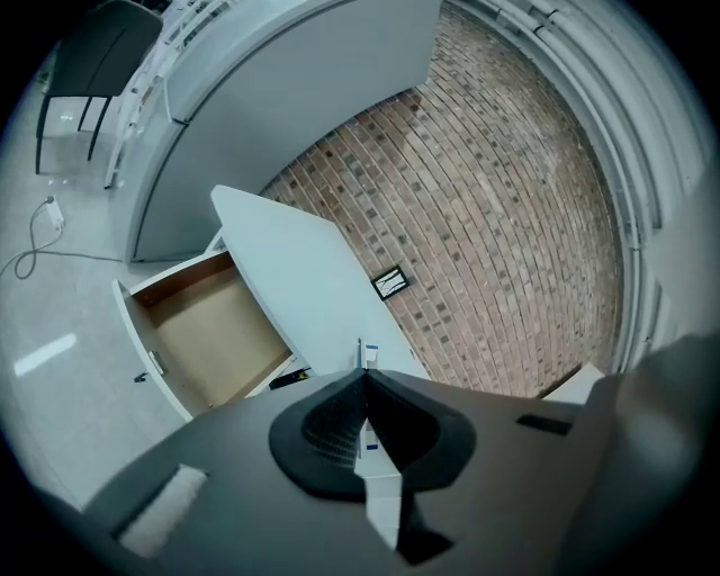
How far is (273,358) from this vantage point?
40.4 centimetres

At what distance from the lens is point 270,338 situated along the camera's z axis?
41.9 centimetres

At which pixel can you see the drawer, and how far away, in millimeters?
(208, 336), 311 millimeters

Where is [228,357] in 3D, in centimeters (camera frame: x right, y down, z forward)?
(-31.9, 17.1, 32.7)

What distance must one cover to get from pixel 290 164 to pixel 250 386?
0.97 metres

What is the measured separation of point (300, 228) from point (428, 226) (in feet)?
1.85

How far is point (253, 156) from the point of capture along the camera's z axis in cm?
50.5

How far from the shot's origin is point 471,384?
889 mm

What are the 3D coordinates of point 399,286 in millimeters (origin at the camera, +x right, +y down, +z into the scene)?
(177, 4, 795)

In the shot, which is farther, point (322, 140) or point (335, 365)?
point (322, 140)

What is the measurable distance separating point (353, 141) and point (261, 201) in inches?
25.68

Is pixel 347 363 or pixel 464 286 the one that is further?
pixel 464 286

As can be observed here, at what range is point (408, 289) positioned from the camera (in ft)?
2.66

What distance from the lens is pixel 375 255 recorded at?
799 mm

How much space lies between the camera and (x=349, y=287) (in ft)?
1.75

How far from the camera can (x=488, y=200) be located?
64.4 centimetres

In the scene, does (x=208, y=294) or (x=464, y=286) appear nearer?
(x=208, y=294)

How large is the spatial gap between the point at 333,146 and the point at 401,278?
0.73 metres
